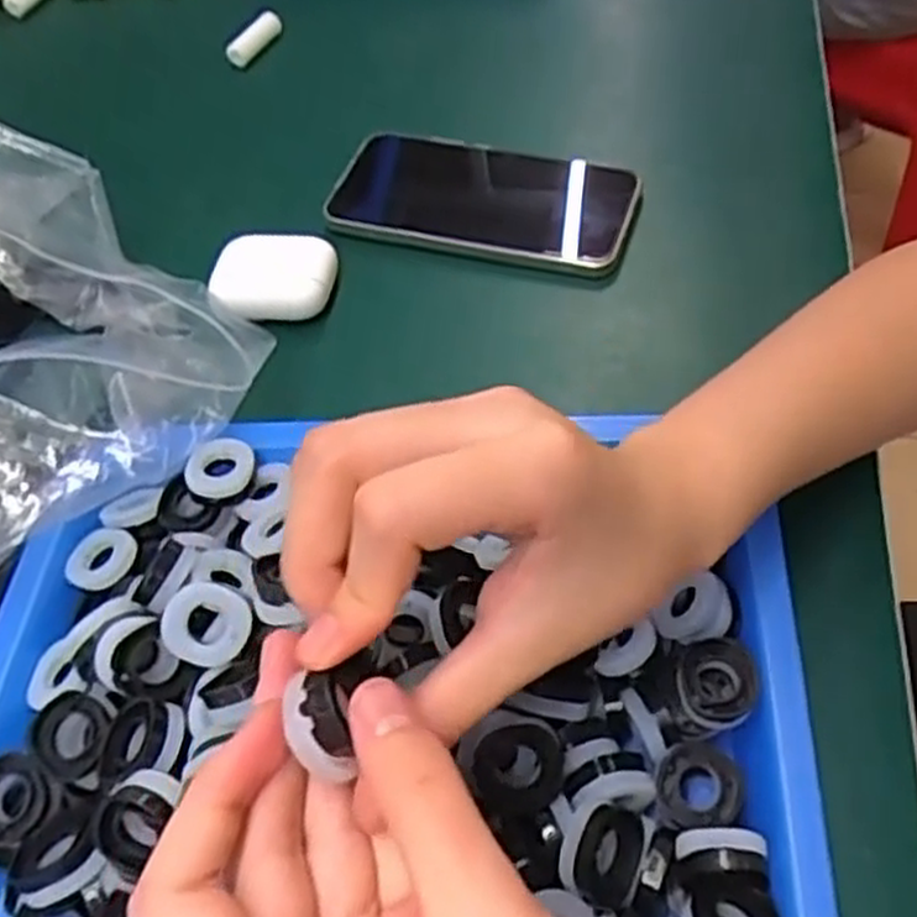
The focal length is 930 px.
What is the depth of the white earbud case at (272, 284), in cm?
45.5
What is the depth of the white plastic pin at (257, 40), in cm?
58.7
